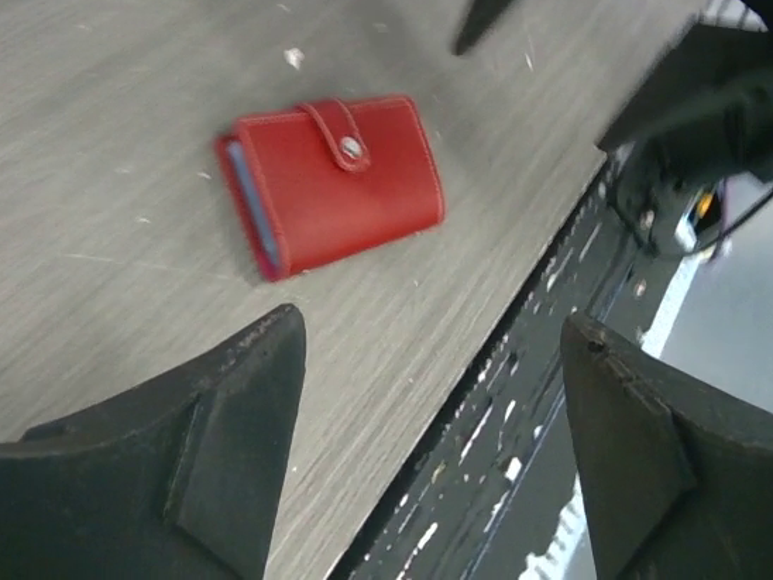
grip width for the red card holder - 0.075 m
